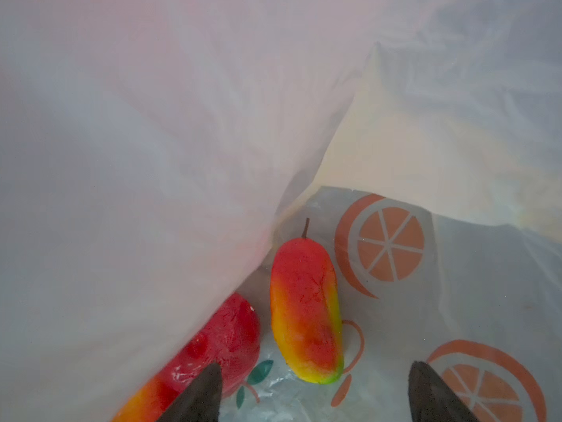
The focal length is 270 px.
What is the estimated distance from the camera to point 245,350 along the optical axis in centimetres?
17.4

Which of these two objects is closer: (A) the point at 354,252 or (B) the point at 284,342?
(B) the point at 284,342

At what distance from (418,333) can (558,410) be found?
3.15 inches

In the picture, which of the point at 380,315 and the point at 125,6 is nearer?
the point at 380,315

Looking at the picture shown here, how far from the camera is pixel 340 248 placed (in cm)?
20.4

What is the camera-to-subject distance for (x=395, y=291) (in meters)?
0.179

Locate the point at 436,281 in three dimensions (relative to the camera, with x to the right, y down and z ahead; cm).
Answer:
(11.0, 4.6, 17.4)

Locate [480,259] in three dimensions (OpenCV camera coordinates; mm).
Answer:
(140, 32, 169)

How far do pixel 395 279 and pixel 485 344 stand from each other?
65mm

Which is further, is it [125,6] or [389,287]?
[125,6]

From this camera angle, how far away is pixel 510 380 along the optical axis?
5.49 inches

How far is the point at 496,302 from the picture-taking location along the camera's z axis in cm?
15.7

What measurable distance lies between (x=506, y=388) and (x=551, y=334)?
0.042 metres

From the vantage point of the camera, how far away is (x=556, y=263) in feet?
0.505

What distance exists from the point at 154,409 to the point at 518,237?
0.257 meters

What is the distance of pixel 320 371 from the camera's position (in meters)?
0.146

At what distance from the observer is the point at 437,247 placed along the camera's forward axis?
0.182 metres
